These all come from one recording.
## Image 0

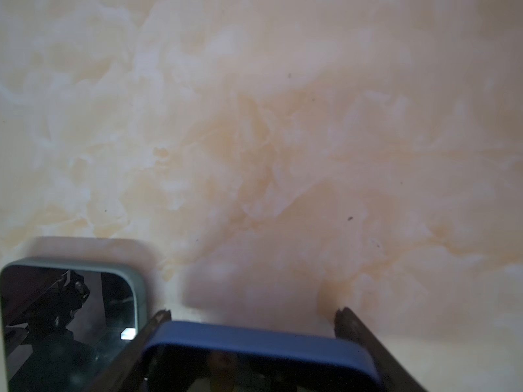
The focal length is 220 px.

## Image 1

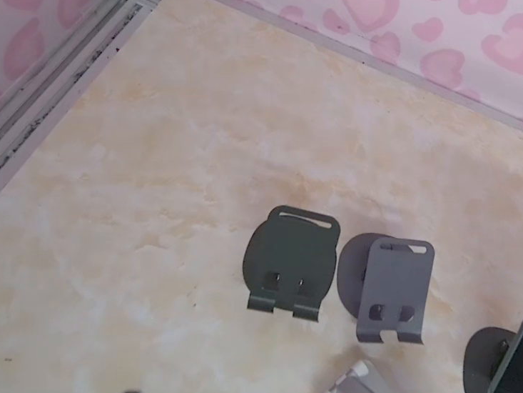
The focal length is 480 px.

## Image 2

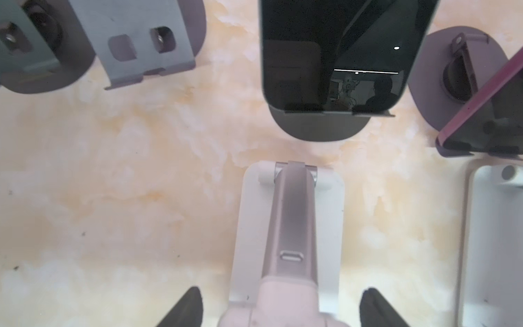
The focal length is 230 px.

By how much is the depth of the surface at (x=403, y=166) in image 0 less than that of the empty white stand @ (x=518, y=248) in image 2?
0.048 meters.
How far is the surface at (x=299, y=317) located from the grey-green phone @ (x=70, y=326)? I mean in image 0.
0.106 meters.
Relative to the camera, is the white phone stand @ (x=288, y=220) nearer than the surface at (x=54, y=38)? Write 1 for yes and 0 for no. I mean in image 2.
1
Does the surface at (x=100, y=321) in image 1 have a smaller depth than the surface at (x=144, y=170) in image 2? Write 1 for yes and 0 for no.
0
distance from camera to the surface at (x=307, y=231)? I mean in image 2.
0.095 meters.
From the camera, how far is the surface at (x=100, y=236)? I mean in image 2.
0.168 meters.
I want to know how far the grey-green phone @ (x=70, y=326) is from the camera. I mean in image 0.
0.098 meters.
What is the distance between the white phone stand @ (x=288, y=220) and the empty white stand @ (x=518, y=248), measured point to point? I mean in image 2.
0.174 meters.
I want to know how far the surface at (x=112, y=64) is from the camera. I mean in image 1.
0.539 meters.
